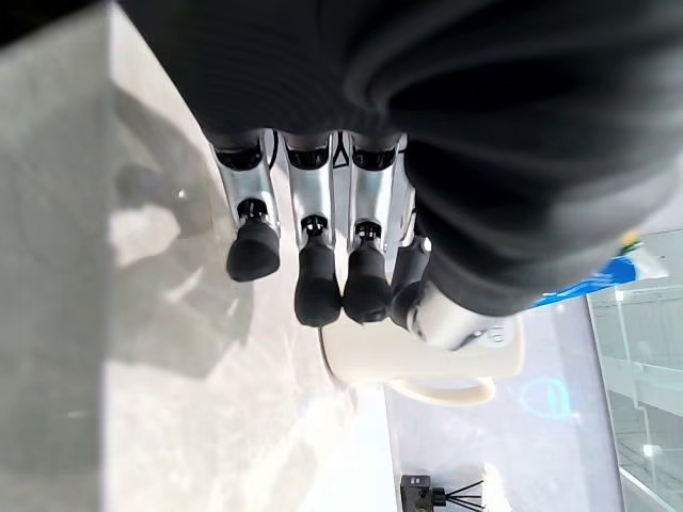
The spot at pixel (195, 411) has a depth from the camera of 11.6 centimeters.
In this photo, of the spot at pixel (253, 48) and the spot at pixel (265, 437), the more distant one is the spot at pixel (265, 437).
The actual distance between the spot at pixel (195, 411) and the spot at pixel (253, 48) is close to 11.1 centimeters.
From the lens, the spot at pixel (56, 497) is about 7.9 centimeters away.
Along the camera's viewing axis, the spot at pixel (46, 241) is 8.9 centimeters out.
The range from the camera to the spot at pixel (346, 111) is 7.3 centimeters.
